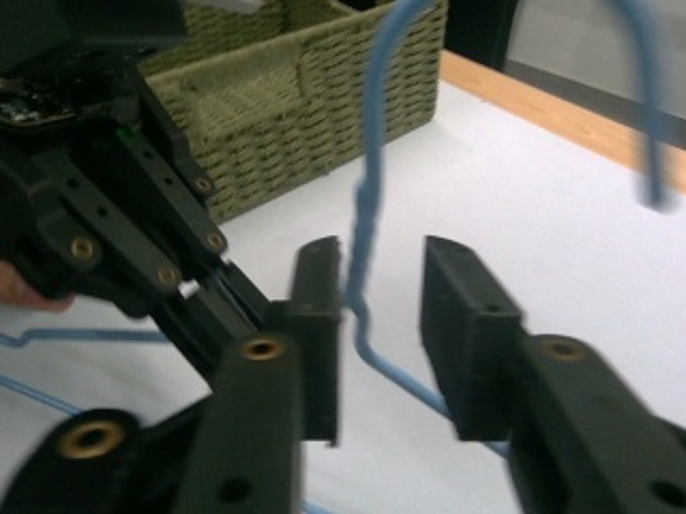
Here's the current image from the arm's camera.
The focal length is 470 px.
Checking: how far is the point at (367, 320) from my camera right now, in centimetres? Leave out the unit.
Answer:
28.6
Could you figure out which of the point at (599, 67) and the point at (211, 234) is farther away?
Answer:
point at (599, 67)
Determine the distance from the point at (344, 73) to the point at (133, 39). I need it in centimetres. Leave out the unit.
Answer:
26.9
Under 5.3 cm from the camera, the point at (11, 28)?
Answer:
nope
please estimate depth for the point at (133, 39)
I need it in centimetres. Leave out the unit.
Answer:
11.3
depth from camera for the point at (269, 253)
I need it in centimetres. Leave out the unit.
Answer:
33.8
What's the distance to the point at (344, 73) from the camera position, in centimetres? Leave out the unit.
Answer:
36.1
